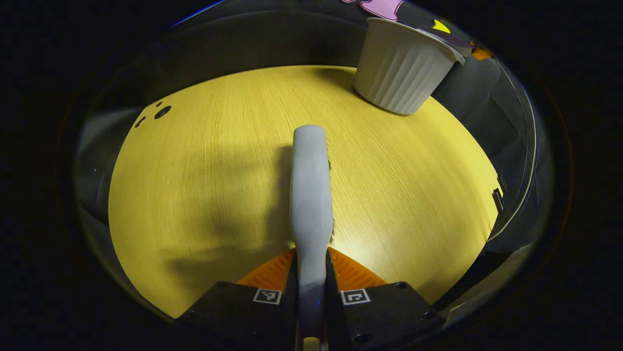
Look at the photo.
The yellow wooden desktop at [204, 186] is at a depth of 5.9 in.
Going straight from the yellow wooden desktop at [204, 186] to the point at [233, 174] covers 1.5 in.
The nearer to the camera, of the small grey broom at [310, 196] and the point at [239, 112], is the small grey broom at [310, 196].
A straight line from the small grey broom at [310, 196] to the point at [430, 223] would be 6.9 in long.
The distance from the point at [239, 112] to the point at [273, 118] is 2.4 in.
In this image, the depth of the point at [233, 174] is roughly 6.3 in.
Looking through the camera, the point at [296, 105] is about 9.1 in away.
